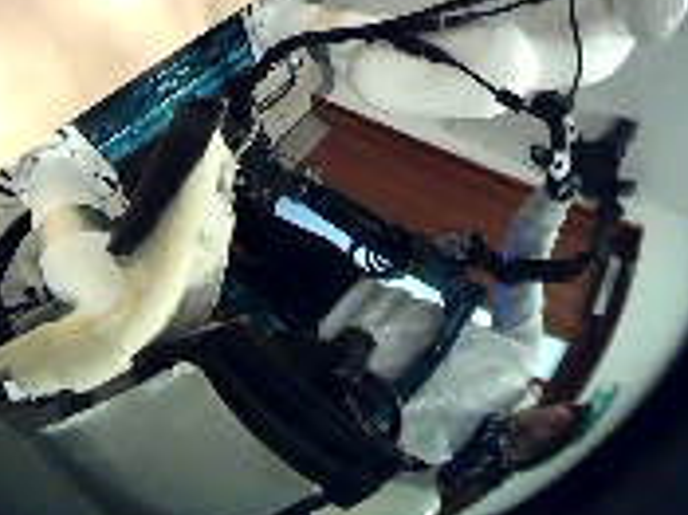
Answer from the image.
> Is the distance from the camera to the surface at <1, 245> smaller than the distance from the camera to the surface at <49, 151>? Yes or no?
No
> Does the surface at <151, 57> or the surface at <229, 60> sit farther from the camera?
The surface at <229, 60>
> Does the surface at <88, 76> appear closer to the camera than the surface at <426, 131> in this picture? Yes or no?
Yes
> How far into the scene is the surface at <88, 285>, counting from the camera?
23.6cm
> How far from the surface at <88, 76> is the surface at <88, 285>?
23.1cm
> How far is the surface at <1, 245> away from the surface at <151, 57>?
39.3cm
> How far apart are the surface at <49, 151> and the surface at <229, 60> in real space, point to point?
32.7cm
